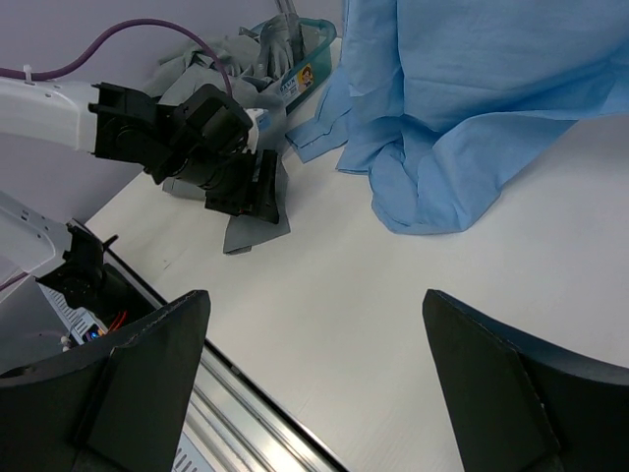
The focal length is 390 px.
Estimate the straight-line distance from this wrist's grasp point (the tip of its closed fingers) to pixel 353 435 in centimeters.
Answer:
33.7

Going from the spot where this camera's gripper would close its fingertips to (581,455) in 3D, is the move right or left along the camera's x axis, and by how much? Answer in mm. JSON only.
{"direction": "right", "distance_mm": 46}

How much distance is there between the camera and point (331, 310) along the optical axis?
516 millimetres

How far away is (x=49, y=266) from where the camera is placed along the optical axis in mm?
495

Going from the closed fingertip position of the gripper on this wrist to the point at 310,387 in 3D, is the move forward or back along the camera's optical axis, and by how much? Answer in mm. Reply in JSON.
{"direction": "forward", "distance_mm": 316}

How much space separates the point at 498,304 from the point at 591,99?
25.6 centimetres

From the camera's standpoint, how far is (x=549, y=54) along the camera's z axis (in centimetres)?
39.5

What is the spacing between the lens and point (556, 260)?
1.509 ft

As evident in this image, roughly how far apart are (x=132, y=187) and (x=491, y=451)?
879mm

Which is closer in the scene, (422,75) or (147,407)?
(147,407)

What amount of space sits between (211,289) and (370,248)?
0.829 feet

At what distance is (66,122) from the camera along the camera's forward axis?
0.390 metres

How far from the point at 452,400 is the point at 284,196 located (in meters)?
0.572

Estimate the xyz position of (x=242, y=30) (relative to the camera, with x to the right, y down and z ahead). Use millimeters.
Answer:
(-176, -485, 885)

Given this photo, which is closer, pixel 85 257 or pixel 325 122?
pixel 85 257

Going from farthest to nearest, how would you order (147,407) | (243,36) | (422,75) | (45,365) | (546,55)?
(243,36)
(422,75)
(546,55)
(147,407)
(45,365)

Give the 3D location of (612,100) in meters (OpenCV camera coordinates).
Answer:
(0.317, -0.150, 0.410)

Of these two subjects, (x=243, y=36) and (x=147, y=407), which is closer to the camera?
(x=147, y=407)

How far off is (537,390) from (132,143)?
448 millimetres

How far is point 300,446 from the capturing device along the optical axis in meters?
0.430

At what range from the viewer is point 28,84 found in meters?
0.373

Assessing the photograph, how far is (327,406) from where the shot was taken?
0.446 meters

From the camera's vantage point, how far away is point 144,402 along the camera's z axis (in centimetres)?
9.5

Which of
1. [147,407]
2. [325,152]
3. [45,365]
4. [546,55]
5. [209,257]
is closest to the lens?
[45,365]

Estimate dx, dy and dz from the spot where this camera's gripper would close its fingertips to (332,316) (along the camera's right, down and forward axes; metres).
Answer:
(0.021, 0.081, 0.361)

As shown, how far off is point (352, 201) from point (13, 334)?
2.100 ft

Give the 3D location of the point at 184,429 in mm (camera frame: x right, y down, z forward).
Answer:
(-169, 238, 481)
